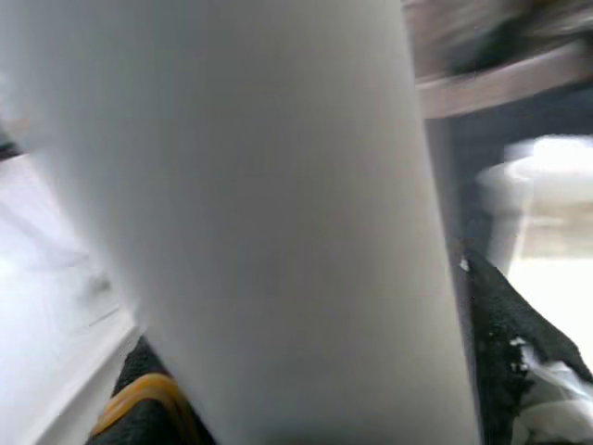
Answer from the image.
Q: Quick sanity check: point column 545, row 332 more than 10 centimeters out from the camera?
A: No.
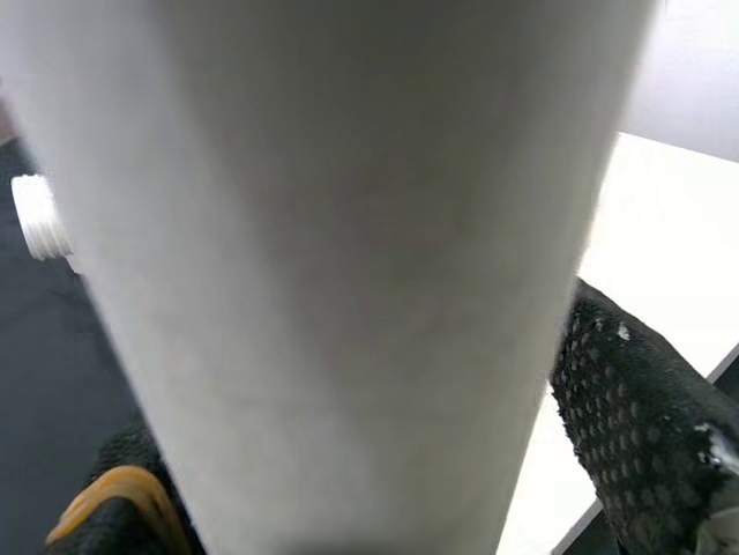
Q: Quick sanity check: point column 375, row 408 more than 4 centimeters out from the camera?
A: Yes.
